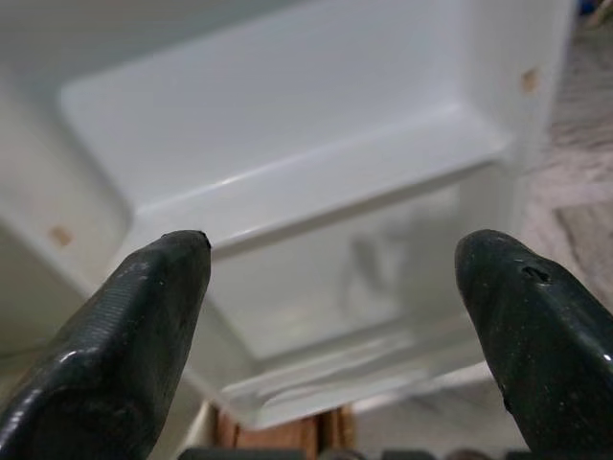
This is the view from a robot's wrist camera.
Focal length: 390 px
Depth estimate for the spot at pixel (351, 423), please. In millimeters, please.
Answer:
747 mm
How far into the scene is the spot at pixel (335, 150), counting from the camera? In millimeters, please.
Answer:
329 mm
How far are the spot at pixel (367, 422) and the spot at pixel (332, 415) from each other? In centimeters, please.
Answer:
7.1 cm
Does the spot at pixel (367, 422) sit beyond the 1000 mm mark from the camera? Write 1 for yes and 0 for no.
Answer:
0
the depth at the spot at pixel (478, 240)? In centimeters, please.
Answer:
9.6 cm
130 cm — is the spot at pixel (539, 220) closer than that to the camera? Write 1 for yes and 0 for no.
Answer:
1
